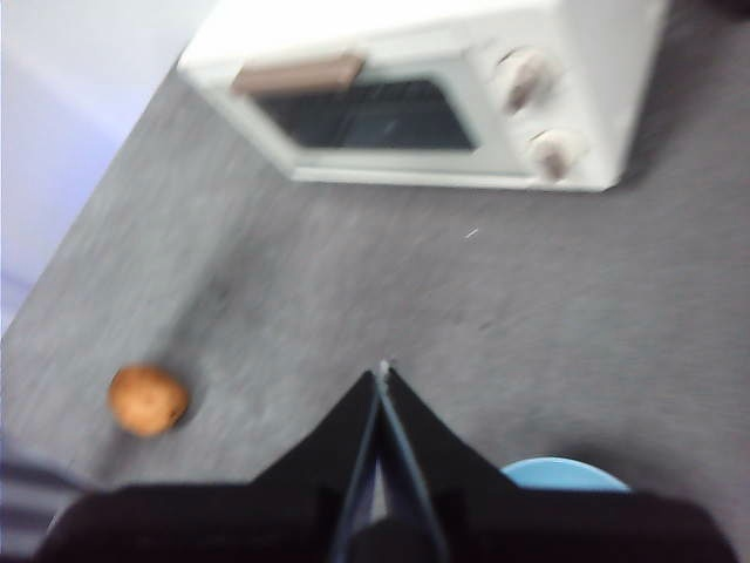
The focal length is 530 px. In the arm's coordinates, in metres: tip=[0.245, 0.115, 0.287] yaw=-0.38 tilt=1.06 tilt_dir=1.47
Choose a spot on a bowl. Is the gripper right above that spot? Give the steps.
Bowl: at (565, 475)
Spot straight below the gripper: (572, 554)
Error right in the picture ≈ 0.010 m
Error up in the picture ≈ 0.037 m
Picture right, in the arm's axes = (cos(yaw), sin(yaw)) = (cos(-0.38), sin(-0.38)) = (0.929, -0.371)
Picture up, in the arm's axes = (-sin(yaw), cos(yaw)) = (0.371, 0.929)
Move = error right · picture right + error up · picture up = 0.010 · (0.929, -0.371) + 0.037 · (0.371, 0.929) = (0.023, 0.031) m
Goal = tip + move = (0.245, 0.115) + (0.023, 0.031) = (0.268, 0.146) m
Length of the move = √(0.023² + 0.031²) = 0.039 m
Lined up (within 0.02 m)? 0.039 ≥ 0.02, so no
